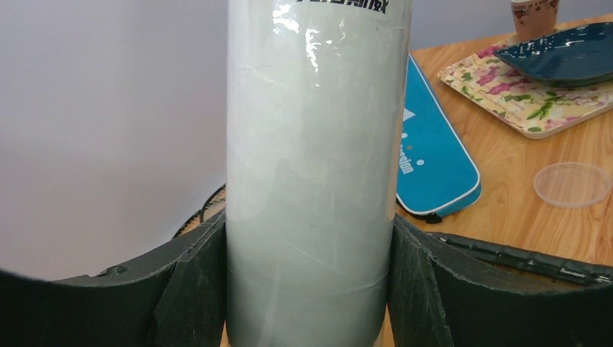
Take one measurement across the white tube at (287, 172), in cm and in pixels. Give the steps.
True size ≈ 5.4 cm
Opposite edges: (228, 172), (396, 174)
Size in the image = sqrt((396 - 228)^2 + (174 - 172)^2) = 168 px
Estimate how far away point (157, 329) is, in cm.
7.3
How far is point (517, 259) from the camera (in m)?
0.286
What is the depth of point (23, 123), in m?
0.494
